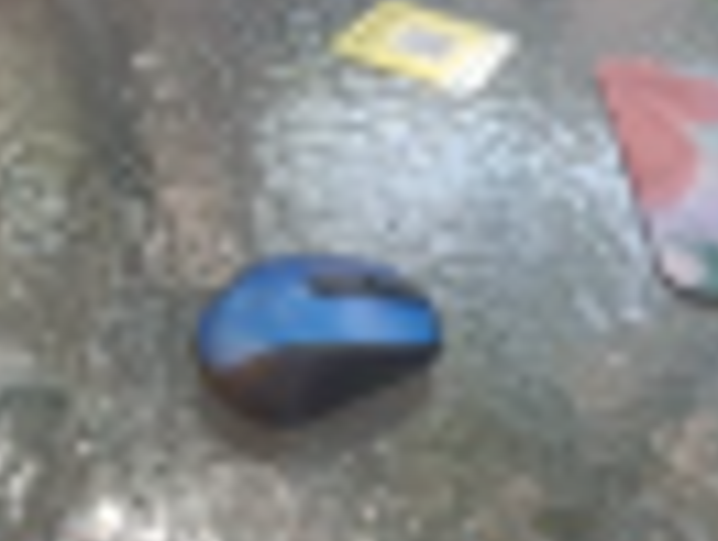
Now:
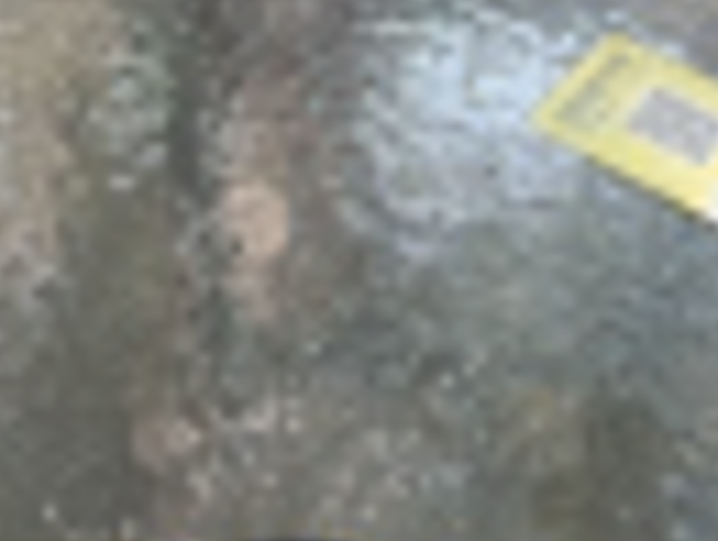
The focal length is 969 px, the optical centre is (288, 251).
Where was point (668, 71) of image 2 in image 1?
[423, 15]
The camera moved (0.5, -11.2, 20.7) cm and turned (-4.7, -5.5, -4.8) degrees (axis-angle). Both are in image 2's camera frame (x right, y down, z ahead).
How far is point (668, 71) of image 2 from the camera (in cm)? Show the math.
Same point in image 1: (423, 15)
Lens distortion: too large to triangulate
Depth by eye ≈ 35.5 cm
